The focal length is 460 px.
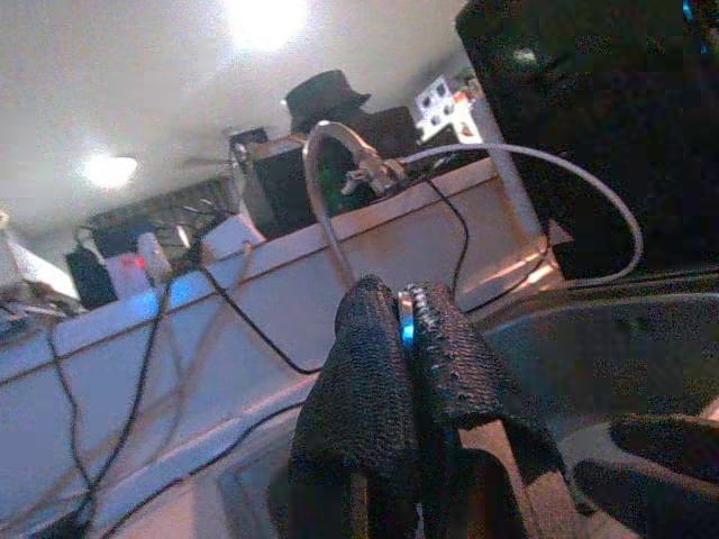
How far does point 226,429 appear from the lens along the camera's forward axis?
588 mm

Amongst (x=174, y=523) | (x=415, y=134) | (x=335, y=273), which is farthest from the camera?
(x=415, y=134)

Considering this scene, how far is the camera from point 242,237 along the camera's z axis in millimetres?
586

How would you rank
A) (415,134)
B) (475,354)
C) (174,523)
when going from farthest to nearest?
(415,134) > (174,523) > (475,354)

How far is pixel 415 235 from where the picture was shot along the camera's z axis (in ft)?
2.417

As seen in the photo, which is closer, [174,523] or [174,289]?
[174,523]

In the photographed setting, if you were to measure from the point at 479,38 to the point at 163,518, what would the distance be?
726mm

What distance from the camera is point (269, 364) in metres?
0.623

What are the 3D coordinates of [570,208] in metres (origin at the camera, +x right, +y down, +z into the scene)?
(0.278, -0.087, 0.618)

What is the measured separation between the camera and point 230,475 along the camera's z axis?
0.505m

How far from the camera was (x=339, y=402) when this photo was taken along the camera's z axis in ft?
0.207

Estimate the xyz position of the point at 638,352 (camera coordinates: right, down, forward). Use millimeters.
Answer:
(328, 97, 544)

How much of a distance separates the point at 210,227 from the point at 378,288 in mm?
544

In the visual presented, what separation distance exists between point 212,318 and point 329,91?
46.2 centimetres

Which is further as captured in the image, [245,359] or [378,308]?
[245,359]

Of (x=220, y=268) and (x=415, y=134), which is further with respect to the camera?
(x=415, y=134)

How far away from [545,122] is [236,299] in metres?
0.479

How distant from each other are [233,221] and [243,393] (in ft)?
0.751

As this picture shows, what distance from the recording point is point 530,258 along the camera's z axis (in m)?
0.810

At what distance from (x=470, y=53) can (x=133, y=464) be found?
719mm

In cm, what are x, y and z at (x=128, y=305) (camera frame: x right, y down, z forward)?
(-28.4, 4.1, 53.9)

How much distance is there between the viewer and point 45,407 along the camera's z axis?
0.502 metres

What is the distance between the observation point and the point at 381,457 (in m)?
0.057
